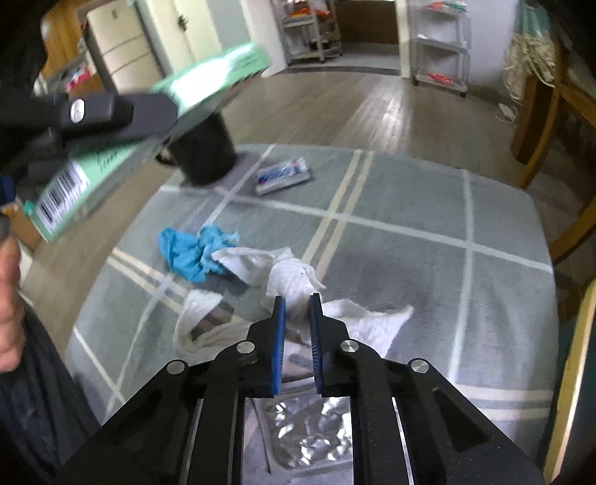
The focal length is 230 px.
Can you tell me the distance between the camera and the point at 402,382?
63 mm

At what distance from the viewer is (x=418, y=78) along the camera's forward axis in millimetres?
961

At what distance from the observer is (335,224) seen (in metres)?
0.20

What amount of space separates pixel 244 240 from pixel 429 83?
152.1 cm

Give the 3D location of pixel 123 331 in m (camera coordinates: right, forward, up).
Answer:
(-0.173, 0.167, -0.083)

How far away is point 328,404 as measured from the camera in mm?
113

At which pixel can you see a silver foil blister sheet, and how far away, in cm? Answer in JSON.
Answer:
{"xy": [313, 432], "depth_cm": 10.2}

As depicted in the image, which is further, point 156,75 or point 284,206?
point 156,75

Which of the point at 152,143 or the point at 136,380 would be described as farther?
the point at 136,380

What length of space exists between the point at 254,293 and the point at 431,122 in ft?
3.07

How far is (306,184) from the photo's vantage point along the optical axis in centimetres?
23.4

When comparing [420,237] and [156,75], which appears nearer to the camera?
[420,237]

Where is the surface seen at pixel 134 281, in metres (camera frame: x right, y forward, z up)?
(-0.178, 0.200, -0.038)

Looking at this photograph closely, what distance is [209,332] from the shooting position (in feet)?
0.51

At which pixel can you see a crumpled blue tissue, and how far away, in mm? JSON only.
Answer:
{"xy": [190, 254], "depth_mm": 171}

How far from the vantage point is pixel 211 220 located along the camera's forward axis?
229 mm

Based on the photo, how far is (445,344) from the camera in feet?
0.40

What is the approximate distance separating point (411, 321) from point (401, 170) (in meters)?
0.16

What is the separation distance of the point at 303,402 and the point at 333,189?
0.19 m

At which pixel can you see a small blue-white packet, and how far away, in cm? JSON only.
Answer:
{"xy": [282, 175], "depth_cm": 23.2}
